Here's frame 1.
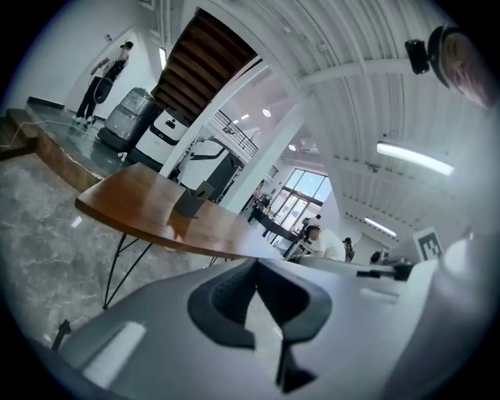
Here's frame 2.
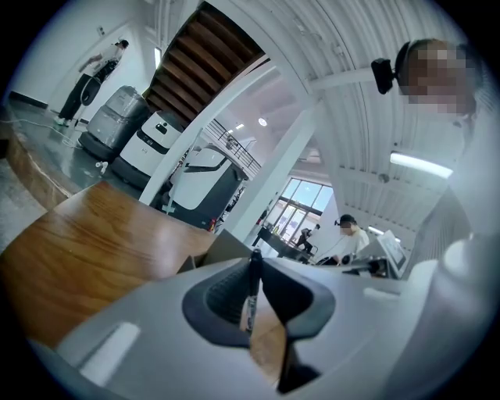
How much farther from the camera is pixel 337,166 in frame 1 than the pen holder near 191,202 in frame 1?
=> 6 feet
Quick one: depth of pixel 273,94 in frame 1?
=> 15 feet
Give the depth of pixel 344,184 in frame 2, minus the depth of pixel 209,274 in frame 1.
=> 8 feet
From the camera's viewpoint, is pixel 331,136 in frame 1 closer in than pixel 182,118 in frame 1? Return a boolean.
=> False
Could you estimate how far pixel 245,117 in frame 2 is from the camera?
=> 18 feet
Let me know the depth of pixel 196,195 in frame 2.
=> 4 feet
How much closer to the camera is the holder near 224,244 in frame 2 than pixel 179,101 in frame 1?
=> 5 feet
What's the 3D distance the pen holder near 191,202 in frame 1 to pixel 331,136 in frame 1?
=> 9 feet
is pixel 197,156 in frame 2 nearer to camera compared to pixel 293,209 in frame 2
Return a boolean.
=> True
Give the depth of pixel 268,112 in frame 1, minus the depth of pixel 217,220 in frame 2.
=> 13 feet
